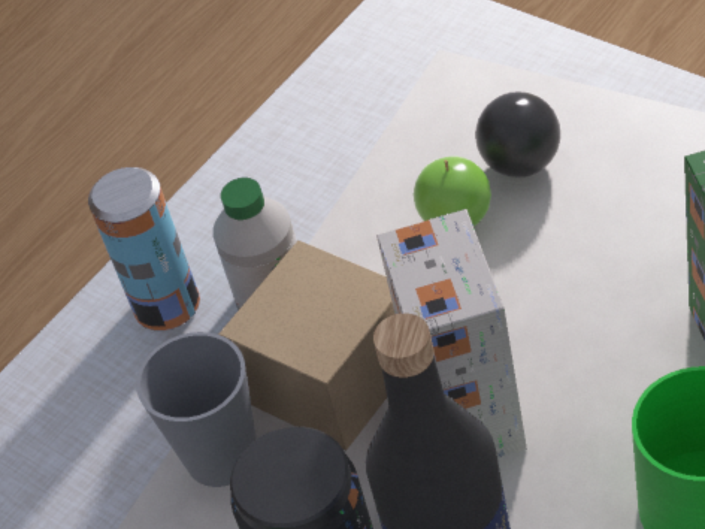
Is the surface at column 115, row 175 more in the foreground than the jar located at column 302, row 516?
No
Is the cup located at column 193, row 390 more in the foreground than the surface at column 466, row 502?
No
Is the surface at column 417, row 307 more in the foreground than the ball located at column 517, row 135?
Yes
